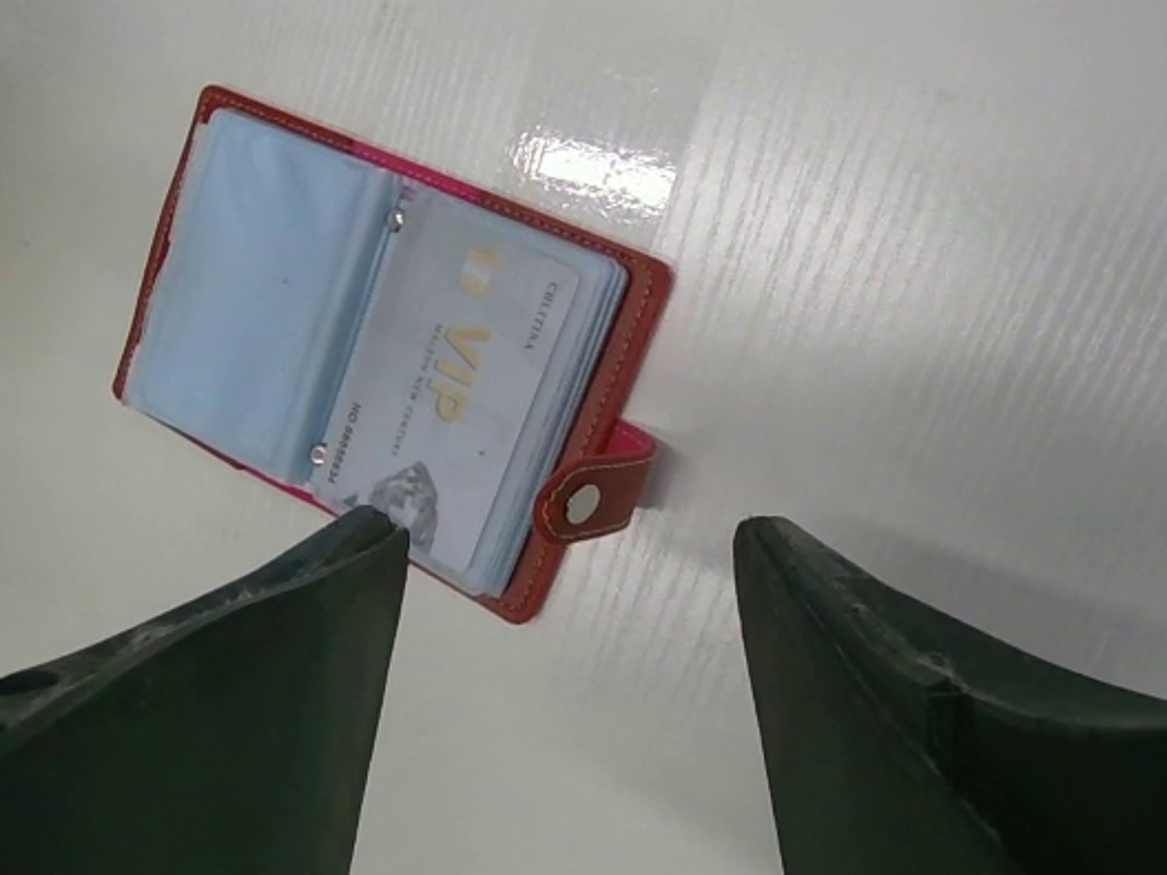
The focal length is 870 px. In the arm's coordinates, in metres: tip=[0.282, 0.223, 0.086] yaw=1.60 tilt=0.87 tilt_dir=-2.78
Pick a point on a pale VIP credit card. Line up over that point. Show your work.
Pale VIP credit card: at (461, 326)
Spot straight below the gripper: (680, 474)
Error right in the picture ≈ -0.057 m
Error up in the picture ≈ 0.037 m
Picture right, in the arm's axes = (cos(yaw), sin(yaw)) = (cos(1.60), sin(1.60)) = (-0.029, 1.000)
Picture up, in the arm's axes = (-sin(yaw), cos(yaw)) = (-1.000, -0.029)
Move = error right · picture right + error up · picture up = -0.057 · (-0.029, 1.000) + 0.037 · (-1.000, -0.029) = (-0.035, -0.058) m
Goal = tip + move = (0.282, 0.223) + (-0.035, -0.058) = (0.247, 0.165) m
Distance to move = √((-0.035)² + (-0.058)²) = 0.068 m
Lined up already (within 0.02 m)? 0.068 ≥ 0.02, so no
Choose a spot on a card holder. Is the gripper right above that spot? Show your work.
Card holder: at (284, 235)
Spot straight below the gripper: (680, 474)
Error right in the picture ≈ -0.113 m
Error up in the picture ≈ 0.063 m
Picture right, in the arm's axes = (cos(yaw), sin(yaw)) = (cos(1.60), sin(1.60)) = (-0.029, 1.000)
Picture up, in the arm's axes = (-sin(yaw), cos(yaw)) = (-1.000, -0.029)
Move = error right · picture right + error up · picture up = -0.113 · (-0.029, 1.000) + 0.063 · (-1.000, -0.029) = (-0.060, -0.115) m
Goal = tip + move = (0.282, 0.223) + (-0.060, -0.115) = (0.222, 0.108) m
Distance to move = √((-0.060)² + (-0.115)²) = 0.130 m
Lined up (within 0.02 m)? 0.130 ≥ 0.02, so no
